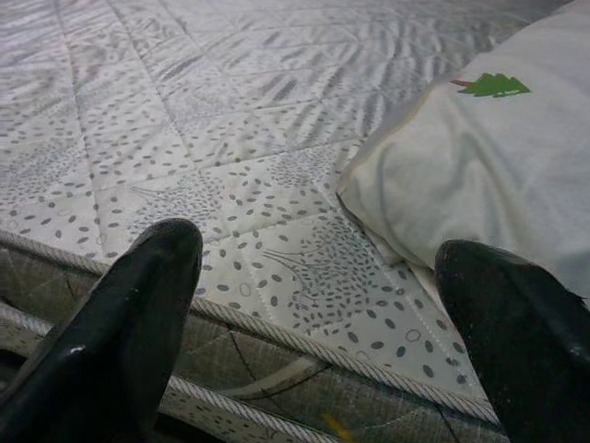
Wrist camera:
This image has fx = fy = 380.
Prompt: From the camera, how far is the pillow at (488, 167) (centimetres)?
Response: About 23.2 cm from the camera.

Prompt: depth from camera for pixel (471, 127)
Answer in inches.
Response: Somewhere near 9.9 in.

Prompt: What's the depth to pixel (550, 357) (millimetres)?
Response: Maybe 61 mm.

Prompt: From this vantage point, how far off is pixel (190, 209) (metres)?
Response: It's about 0.336 m away.

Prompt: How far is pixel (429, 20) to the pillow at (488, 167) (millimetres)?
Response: Around 725 mm, point to point.

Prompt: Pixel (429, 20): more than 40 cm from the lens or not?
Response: Yes.

